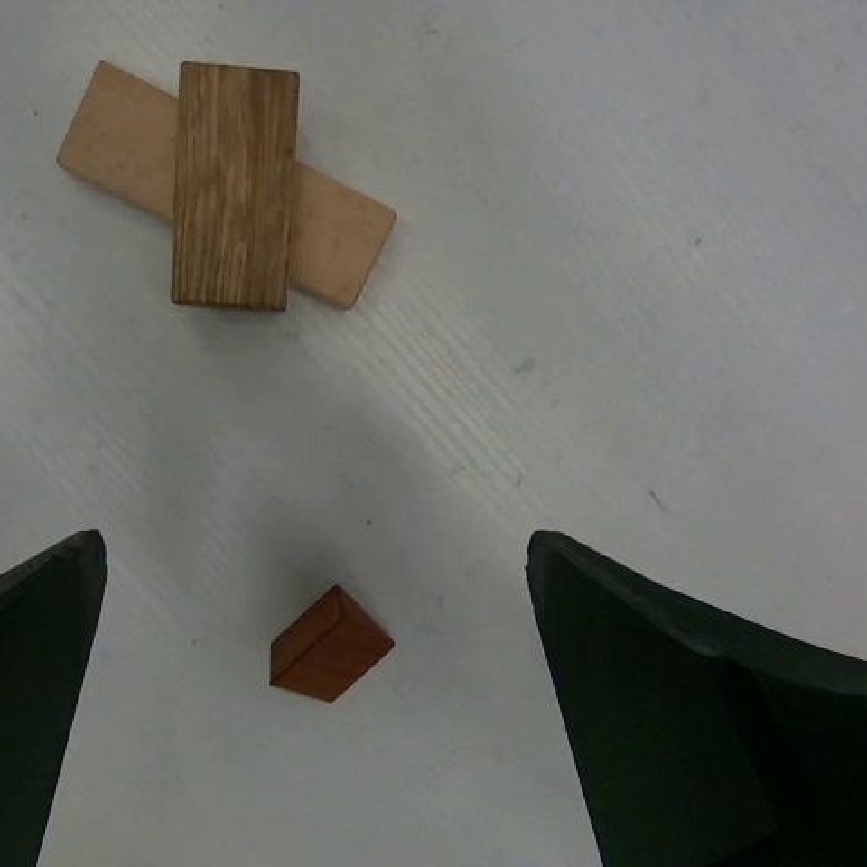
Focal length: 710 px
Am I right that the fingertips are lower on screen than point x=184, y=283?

Yes.

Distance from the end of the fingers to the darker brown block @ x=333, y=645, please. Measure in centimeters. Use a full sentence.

From the fingertips, the distance to the darker brown block @ x=333, y=645 comes to 6.8 cm.

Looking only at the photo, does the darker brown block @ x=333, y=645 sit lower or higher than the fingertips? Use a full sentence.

The darker brown block @ x=333, y=645 is lower in the photo.

